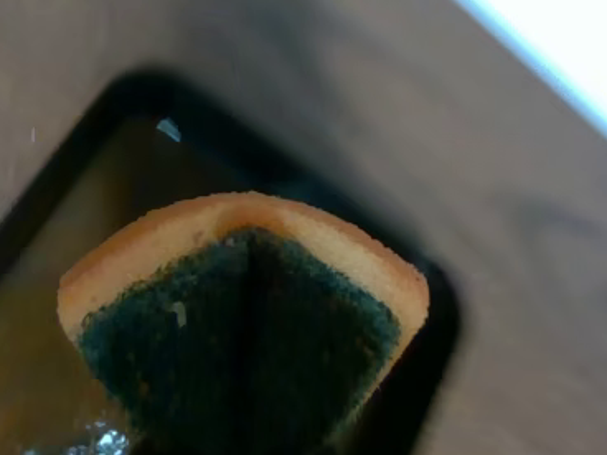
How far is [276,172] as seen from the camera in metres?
0.250

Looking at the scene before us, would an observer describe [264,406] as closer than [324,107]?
Yes

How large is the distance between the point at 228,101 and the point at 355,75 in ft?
0.254

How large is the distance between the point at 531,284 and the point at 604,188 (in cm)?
9.3

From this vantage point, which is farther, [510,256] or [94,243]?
[510,256]

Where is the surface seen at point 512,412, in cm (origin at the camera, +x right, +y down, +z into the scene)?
(11.0, 9.9, 30.8)

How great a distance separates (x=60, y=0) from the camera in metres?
0.232

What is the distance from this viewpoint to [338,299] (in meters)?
0.074

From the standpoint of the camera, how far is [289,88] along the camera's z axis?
0.278 meters

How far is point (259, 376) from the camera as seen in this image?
0.226ft

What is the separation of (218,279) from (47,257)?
172 mm

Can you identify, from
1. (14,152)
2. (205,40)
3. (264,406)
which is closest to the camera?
(264,406)

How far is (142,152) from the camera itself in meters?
0.237

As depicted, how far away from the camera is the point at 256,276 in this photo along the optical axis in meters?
0.071

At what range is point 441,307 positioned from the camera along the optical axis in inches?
10.33

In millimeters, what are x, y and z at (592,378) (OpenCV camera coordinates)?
(166, 87, 337)

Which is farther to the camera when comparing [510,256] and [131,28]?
[510,256]

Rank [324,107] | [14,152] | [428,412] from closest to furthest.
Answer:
[14,152] → [428,412] → [324,107]

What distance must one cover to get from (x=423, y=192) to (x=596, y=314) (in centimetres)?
13.6

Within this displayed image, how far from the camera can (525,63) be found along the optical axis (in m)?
0.355

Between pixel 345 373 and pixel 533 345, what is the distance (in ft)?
0.924

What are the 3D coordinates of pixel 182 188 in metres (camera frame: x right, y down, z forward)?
(-0.056, -0.018, 0.242)

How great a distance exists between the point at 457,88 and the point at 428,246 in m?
0.100
